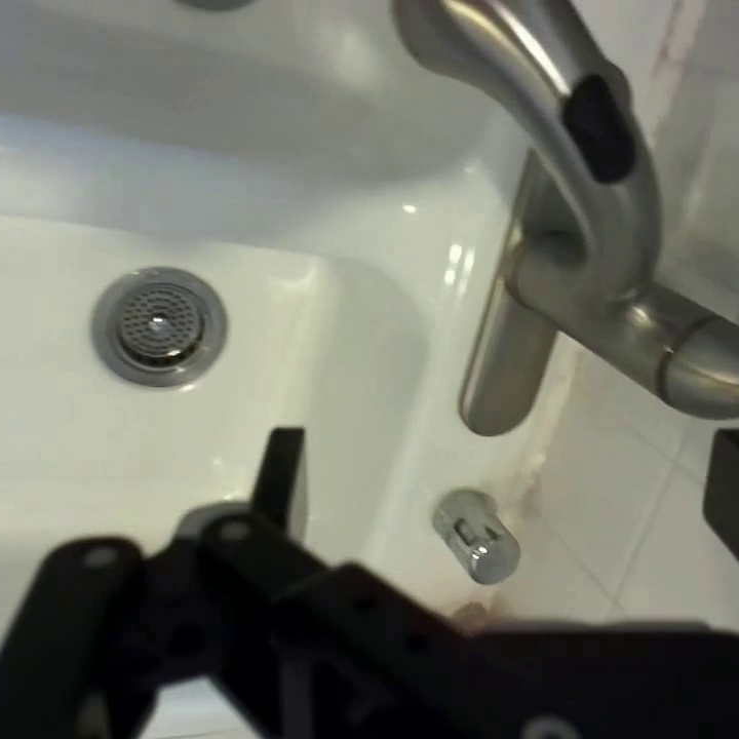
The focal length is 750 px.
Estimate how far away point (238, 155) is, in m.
0.460
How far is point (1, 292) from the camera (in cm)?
60.5
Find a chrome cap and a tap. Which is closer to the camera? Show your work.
Chrome cap: pixel (478, 538), depth ≈ 53.4 cm
Tap: pixel (630, 241), depth ≈ 30.6 cm
Depths: 30.6 < 53.4
Closer to the camera: tap
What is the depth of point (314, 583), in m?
0.096
